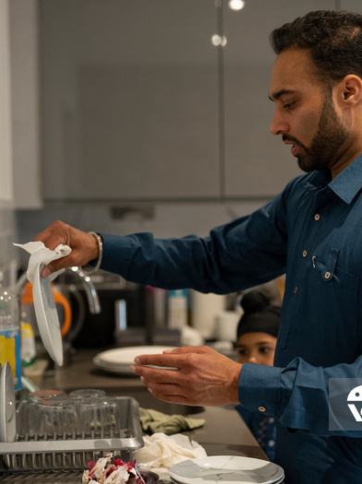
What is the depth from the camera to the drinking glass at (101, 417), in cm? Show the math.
Edge pixels: (78, 417), (119, 417)
Real size parallel to the image plane ≈ 8.1 cm
Apparent size = 119 − 78 = 41 px
Focal length ≈ 670 px
Distance from the camera = focal length × real size ÷ apparent size = 670 × 8.1 ÷ 41 = 132.4 cm
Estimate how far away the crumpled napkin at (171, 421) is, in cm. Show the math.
Edge pixels: (138, 413), (204, 423)
Real size parallel to the image plane ≈ 14.6 cm
Apparent size = √((204 − 138)² + (423 − 413)²) = 67 px
Distance from the camera = focal length × real size ÷ apparent size = 670 × 14.6 ÷ 67 = 146.0 cm
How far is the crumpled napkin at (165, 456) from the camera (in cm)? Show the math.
Edge pixels: (133, 455), (206, 455)
Real size parallel to the image plane ≈ 13.3 cm
Apparent size = 206 − 133 = 73 px
Distance from the camera = focal length × real size ÷ apparent size = 670 × 13.3 ÷ 73 = 122.1 cm
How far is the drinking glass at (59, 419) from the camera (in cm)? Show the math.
Edge pixels: (56, 395), (56, 439)
Real size parallel to the image plane ≈ 8.5 cm
Apparent size = 439 − 395 = 44 px
Distance from the camera = focal length × real size ÷ apparent size = 670 × 8.5 ÷ 44 = 129.4 cm
